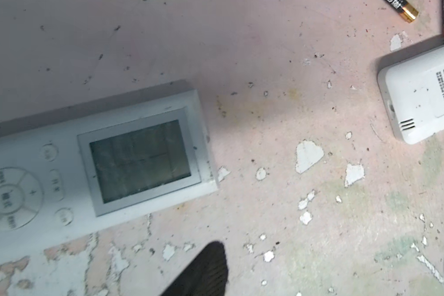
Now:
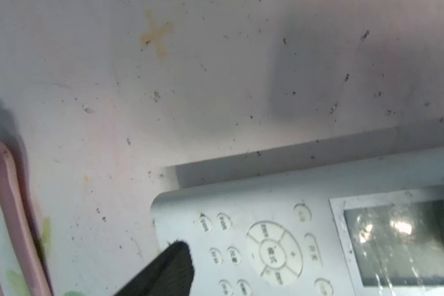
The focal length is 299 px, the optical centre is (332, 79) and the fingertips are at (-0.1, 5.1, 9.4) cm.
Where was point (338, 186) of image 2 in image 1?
[87, 127]
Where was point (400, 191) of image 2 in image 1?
[138, 120]
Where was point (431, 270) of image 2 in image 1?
[158, 176]
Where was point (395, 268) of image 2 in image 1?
[131, 181]
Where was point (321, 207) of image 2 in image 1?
[69, 143]
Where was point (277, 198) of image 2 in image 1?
[22, 144]
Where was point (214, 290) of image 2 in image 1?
out of view
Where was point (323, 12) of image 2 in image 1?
[82, 10]
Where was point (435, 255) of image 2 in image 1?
[162, 163]
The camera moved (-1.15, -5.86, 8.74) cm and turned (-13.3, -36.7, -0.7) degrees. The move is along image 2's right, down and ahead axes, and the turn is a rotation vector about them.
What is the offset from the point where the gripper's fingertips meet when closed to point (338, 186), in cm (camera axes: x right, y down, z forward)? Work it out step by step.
In image 1: (87, 127)
Lens distortion: small
Without the rotation = (87, 127) rotated by (13.3, 36.7, 0.7) degrees = (319, 51)
Parallax in y = 51 - 186 = -135 px
Pixels from centre = 51 - 79 = -28 px
Depth = (focal length × move down - pixels from centre × move ahead) / parallax = (299 × (-5.86) - (-28) × 8.74) / (-135) = (-1752.14 - (-244.72)) / (-135) = -1507.42 / (-135) = 11.2 cm
Right of the camera ≈ 0.2 cm
Down from the camera ≈ 3.7 cm
Offset = (right, down, depth) - fingertips = (0.2, 3.7, 11.2) - (-0.1, 5.1, 9.4) = (0.3, -1.4, 1.8) cm
Between the fingers? no
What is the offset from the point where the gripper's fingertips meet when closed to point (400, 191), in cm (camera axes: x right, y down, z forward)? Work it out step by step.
In image 1: (138, 120)
Lens distortion: small
Without the rotation = (138, 120) rotated by (13.3, 36.7, 0.7) degrees = (352, 46)
Parallax in y = 46 - 191 = -145 px
Pixels from centre = 46 - 79 = -33 px
Depth = (focal length × move down - pixels from centre × move ahead) / parallax = (299 × (-5.86) - (-33) × 8.74) / (-145) = (-1752.14 - (-288.42)) / (-145) = -1463.72 / (-145) = 10.1 cm
Right of the camera ≈ 2.3 cm
Down from the camera ≈ 3.5 cm
Offset = (right, down, depth) - fingertips = (2.3, 3.5, 10.1) - (-0.1, 5.1, 9.4) = (2.4, -1.6, 0.7) cm
Between the fingers? maybe
